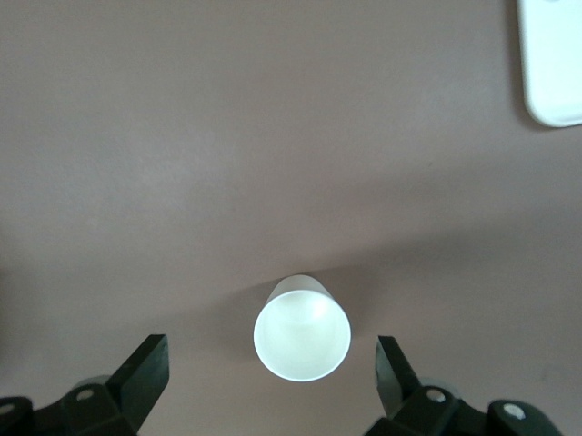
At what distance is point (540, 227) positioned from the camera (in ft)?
1.161

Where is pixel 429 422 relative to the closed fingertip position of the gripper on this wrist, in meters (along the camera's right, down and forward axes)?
(0.046, -0.010, -0.073)

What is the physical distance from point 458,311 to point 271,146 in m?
0.256

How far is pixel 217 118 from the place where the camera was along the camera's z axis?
0.339m

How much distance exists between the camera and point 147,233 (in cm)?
35.3

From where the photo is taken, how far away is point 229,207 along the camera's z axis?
350 millimetres

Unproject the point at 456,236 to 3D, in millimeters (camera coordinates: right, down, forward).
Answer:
(165, 15, 355)

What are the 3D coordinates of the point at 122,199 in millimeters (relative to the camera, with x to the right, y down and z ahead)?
(-170, -23, 349)

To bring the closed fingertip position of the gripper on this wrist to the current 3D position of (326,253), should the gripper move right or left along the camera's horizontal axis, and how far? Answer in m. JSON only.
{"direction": "right", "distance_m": 0.044}

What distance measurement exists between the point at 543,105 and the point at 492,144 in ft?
0.186

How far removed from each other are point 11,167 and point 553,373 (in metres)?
0.596

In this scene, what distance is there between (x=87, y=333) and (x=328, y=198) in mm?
288

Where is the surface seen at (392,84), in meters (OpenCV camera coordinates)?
(0.094, -0.132, 0.336)

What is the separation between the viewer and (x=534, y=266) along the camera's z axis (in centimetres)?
35.9

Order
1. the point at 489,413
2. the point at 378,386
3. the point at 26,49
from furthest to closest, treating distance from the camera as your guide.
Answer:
the point at 26,49, the point at 378,386, the point at 489,413

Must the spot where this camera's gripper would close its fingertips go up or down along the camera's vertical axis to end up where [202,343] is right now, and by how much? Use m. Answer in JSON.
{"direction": "down", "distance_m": 0.066}

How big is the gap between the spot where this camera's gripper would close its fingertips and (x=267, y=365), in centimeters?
12.6

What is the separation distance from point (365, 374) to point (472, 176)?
0.232 metres

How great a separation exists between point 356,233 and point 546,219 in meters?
0.194

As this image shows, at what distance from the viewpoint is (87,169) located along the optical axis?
13.57 inches

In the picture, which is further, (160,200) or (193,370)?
(193,370)

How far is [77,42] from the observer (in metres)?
0.330

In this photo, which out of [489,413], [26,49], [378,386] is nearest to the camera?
[489,413]

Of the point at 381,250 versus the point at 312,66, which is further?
the point at 381,250

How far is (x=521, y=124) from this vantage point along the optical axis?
34.1 cm

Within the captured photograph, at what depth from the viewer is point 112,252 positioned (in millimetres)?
355

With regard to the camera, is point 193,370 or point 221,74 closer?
point 221,74
